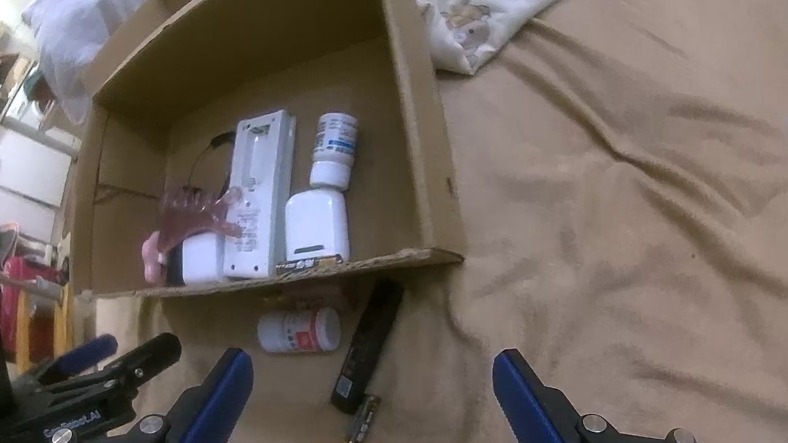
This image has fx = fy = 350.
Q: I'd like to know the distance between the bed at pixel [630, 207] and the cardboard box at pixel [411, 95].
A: 0.142 meters
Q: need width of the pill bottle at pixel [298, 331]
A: 0.024 meters
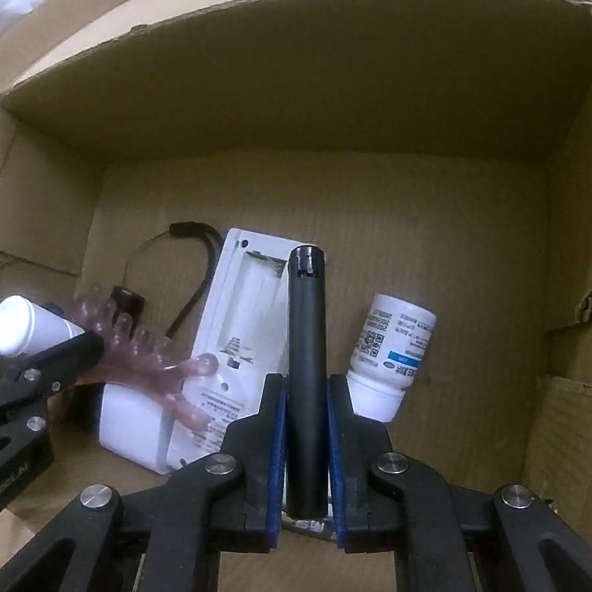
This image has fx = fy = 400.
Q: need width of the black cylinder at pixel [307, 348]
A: 0.011 meters
